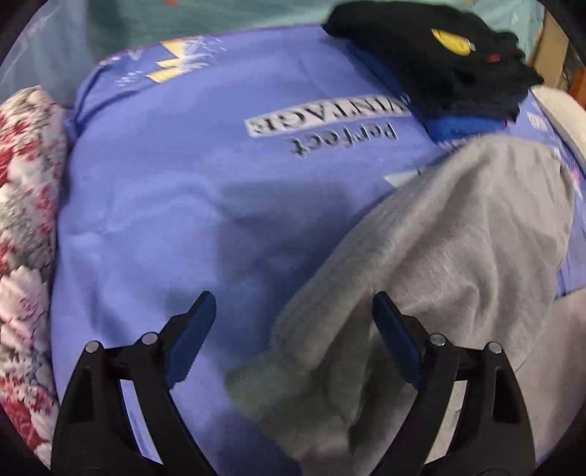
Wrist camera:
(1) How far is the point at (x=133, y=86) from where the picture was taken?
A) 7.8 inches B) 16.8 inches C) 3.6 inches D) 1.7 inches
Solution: A
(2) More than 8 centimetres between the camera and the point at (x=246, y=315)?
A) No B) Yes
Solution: B
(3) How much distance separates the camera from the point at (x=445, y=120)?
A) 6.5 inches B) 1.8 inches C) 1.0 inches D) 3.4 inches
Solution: A
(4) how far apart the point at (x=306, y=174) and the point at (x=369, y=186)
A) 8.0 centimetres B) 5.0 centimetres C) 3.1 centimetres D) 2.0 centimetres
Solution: B
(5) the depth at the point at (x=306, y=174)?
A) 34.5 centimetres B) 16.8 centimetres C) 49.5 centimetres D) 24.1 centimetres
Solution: B
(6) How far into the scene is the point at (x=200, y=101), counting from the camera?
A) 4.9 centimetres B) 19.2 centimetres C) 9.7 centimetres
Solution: B
